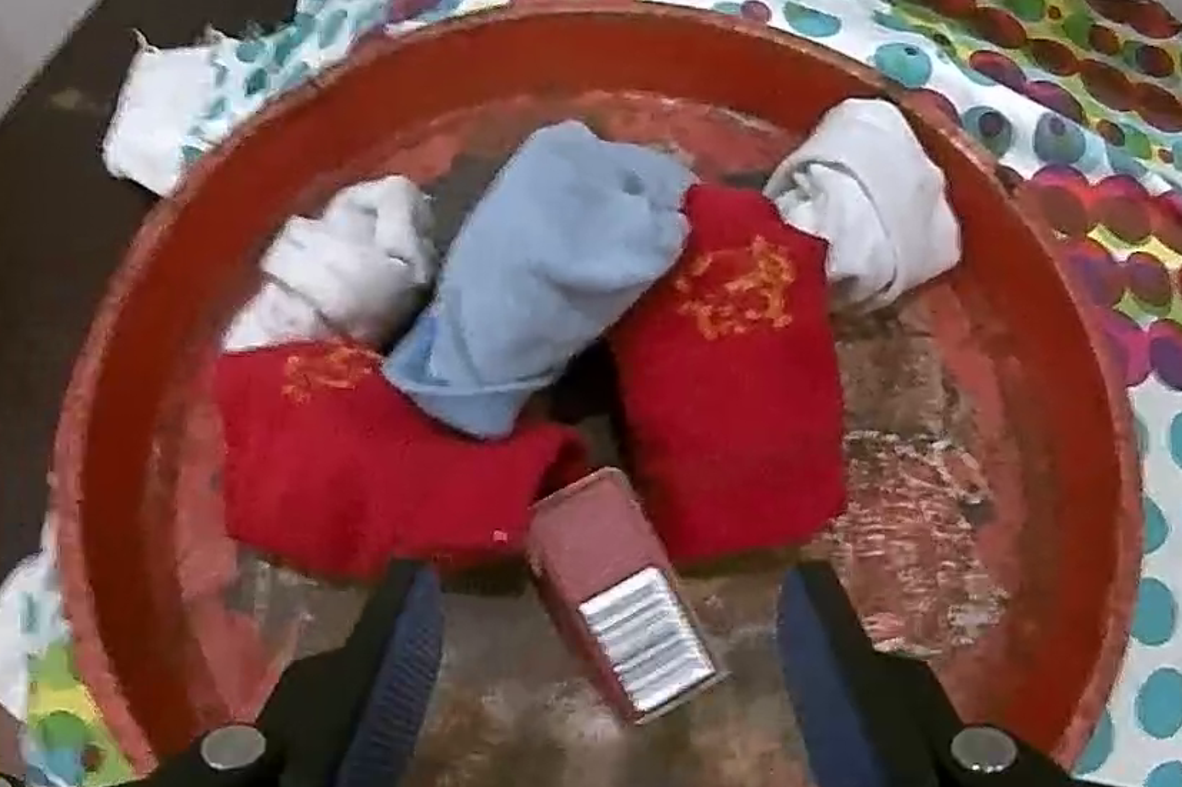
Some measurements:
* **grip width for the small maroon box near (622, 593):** 0.033 m
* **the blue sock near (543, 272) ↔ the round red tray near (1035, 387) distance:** 0.182 m
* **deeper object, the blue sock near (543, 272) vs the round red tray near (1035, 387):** The round red tray
